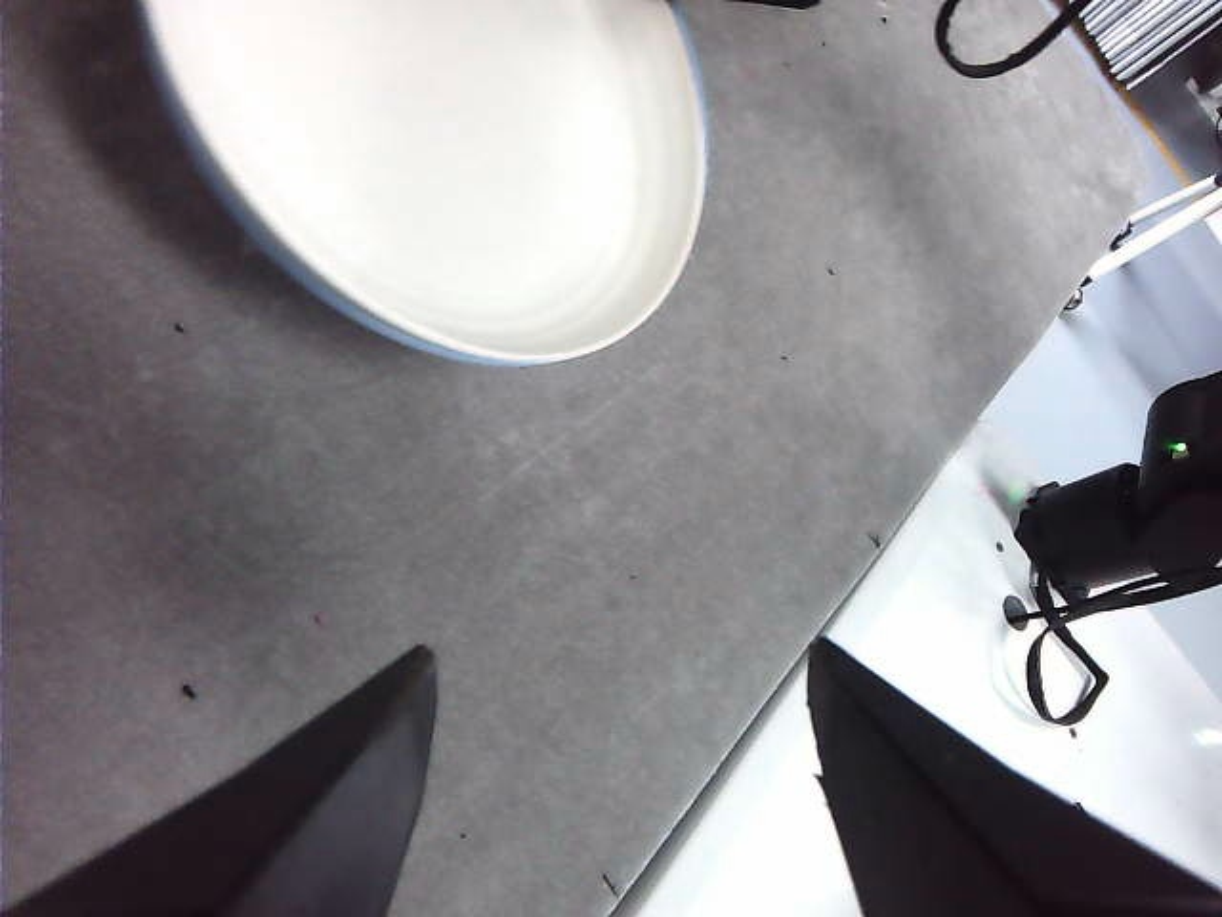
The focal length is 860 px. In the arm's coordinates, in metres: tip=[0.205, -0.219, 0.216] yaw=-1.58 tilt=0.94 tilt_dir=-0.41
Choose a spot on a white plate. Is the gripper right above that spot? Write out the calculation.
White plate: pixel (472, 172)
Spot straight below the gripper: (340, 806)
Gap right in the picture ≈ 0.008 m
Gap up in the picture ≈ 0.233 m
Picture right, in the arm's axes = (cos(yaw), sin(yaw)) = (cos(-1.58), sin(-1.58)) = (-0.009, -1.000)
Picture up, in the arm's axes = (-sin(yaw), cos(yaw)) = (1.000, -0.009)
Move = gap right * picture right + gap up * picture up = 0.008 * (-0.009, -1.000) + 0.233 * (1.000, -0.009) = (0.233, -0.010) m
Target = tip + move = (0.205, -0.219) + (0.233, -0.010) = (0.438, -0.229) m
Length of the move = sqrt(0.233^2 + (-0.010)^2) = 0.233 m
Lined up (within 0.02 m)? 0.233 >= 0.02, so no
